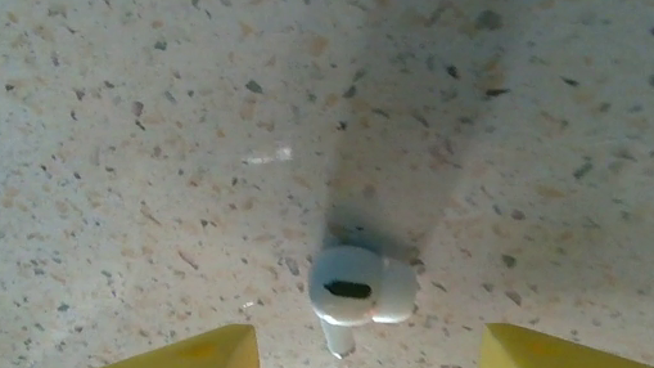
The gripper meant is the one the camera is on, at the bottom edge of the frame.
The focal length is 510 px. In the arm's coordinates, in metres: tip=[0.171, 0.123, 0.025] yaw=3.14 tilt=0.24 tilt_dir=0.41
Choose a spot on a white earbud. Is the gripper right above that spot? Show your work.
White earbud: at (359, 288)
Where the gripper would land: (374, 323)
Error right in the picture ~ -0.003 m
Error up in the picture ~ 0.008 m
Picture right, in the arm's axes = (cos(yaw), sin(yaw)) = (cos(3.14), sin(3.14)) = (-1.000, 0.002)
Picture up, in the arm's axes = (-sin(yaw), cos(yaw)) = (-0.002, -1.000)
Move = error right * picture right + error up * picture up = -0.003 * (-1.000, 0.002) + 0.008 * (-0.002, -1.000) = (0.003, -0.008) m
Target = tip + move = (0.171, 0.123) + (0.003, -0.008) = (0.174, 0.115) m
Length of the move = sqrt(0.003**2 + (-0.008)**2) = 0.009 m
Lined up (within 0.02 m)? 0.009 < 0.02, so yes
